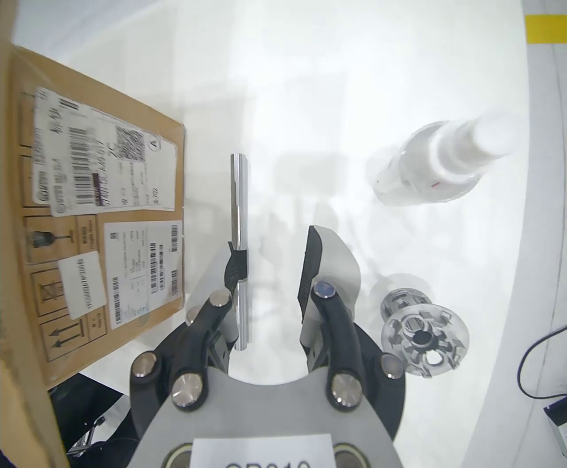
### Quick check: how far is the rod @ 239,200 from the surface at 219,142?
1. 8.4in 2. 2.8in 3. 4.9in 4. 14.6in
2

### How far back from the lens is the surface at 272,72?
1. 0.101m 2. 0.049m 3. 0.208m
3

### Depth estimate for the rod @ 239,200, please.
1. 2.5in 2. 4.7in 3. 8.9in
3

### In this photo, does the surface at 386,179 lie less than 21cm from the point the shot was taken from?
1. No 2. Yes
2

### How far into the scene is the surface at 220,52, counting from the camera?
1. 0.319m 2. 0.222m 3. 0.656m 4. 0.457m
2

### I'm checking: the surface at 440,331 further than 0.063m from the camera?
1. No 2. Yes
2

